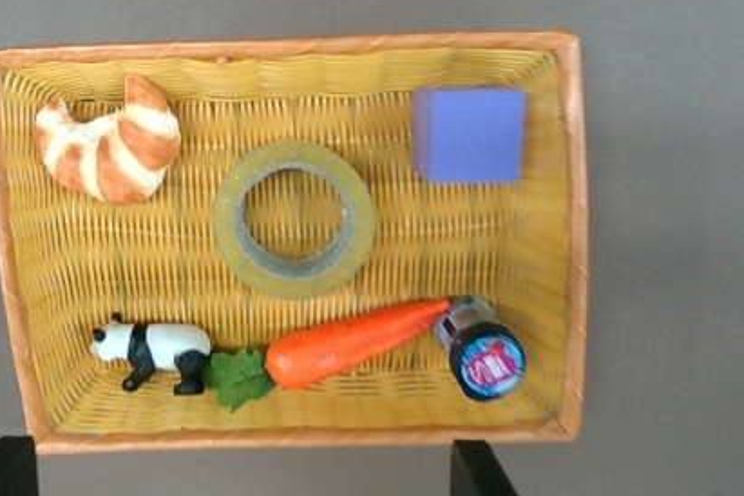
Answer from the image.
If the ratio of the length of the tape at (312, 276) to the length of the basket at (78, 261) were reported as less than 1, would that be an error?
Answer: no
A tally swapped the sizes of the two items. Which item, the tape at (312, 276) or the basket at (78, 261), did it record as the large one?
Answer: the tape
